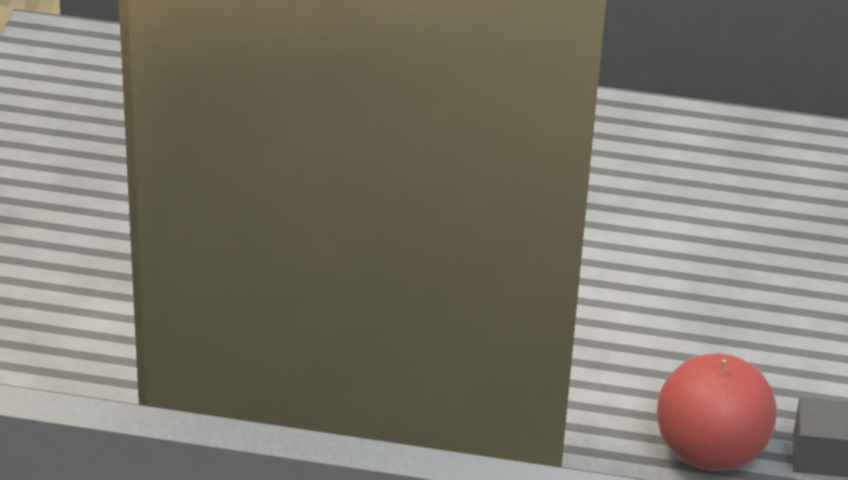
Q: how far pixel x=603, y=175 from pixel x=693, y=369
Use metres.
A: 0.31
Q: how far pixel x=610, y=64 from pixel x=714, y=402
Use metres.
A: 0.62
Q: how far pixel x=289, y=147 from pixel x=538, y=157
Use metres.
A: 0.13
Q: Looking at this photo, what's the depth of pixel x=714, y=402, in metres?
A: 1.80
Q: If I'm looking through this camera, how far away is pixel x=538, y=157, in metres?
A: 1.41
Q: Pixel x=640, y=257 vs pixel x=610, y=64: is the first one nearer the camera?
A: yes
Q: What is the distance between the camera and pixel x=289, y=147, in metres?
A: 1.39
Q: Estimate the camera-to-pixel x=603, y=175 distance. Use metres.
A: 2.09
